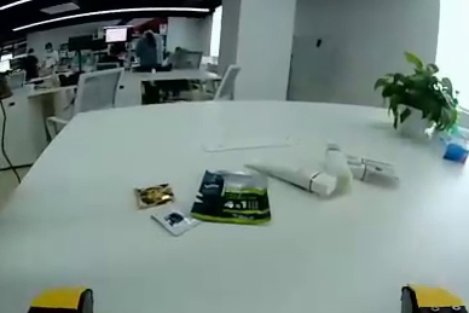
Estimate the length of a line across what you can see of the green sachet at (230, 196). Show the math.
Real span ≈ 11.8 cm
Edge pixels: (195, 195), (268, 199)
Span in pixels = √((268 - 195)² + (199 - 195)²) = 73 px
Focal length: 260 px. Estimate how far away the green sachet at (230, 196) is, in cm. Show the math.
Depth = focal length · real span / span in pixels = 260 · 11.8 / 73 = 42.0 cm
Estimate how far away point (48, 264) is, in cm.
23.5
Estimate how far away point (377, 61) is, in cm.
249.6
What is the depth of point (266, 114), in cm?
98.6
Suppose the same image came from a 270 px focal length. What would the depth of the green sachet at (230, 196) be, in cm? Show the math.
Depth = focal length · real span / span in pixels = 270 · 11.8 / 73 = 43.6 cm
